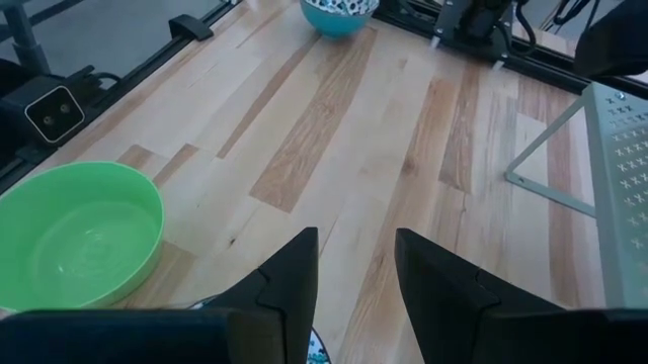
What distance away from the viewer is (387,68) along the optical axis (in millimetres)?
482

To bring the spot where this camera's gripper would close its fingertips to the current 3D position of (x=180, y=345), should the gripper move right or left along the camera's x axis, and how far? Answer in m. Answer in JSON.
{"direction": "left", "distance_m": 0.026}

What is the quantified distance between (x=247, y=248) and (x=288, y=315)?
0.243 metres

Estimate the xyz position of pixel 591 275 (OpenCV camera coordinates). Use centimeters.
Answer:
(27.8, 9.4, 33.8)

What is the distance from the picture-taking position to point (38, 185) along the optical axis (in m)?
0.250

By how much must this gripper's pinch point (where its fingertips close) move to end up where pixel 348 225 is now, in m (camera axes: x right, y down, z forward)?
(0.014, 0.022, 0.215)

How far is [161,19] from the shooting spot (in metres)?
0.470

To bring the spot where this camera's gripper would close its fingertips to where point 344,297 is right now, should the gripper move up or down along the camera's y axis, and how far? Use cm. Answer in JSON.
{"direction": "down", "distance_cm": 7.9}

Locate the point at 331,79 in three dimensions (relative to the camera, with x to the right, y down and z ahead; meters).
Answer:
(0.010, -0.144, 0.446)

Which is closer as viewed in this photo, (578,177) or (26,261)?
(26,261)

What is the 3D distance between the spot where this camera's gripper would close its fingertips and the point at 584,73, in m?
0.156

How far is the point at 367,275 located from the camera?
29.8cm

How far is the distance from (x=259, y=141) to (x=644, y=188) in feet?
1.074

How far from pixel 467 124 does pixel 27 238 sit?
47.8 centimetres

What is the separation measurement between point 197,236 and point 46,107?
0.178 metres

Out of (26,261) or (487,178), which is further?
(487,178)

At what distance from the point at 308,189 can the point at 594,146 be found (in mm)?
244

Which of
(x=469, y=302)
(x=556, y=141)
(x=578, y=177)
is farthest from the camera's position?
(x=556, y=141)

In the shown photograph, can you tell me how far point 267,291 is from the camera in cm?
6.4

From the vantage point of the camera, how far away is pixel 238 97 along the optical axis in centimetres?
39.7

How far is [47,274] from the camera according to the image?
0.253m

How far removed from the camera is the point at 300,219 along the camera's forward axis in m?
0.319

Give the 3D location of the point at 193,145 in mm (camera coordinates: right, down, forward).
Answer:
(-138, -42, 348)

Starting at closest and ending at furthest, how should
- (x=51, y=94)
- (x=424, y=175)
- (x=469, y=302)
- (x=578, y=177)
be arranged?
1. (x=469, y=302)
2. (x=51, y=94)
3. (x=424, y=175)
4. (x=578, y=177)

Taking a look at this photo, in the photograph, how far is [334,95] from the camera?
0.429 meters

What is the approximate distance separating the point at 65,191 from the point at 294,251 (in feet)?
0.897

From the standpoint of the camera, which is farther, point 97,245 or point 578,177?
point 578,177
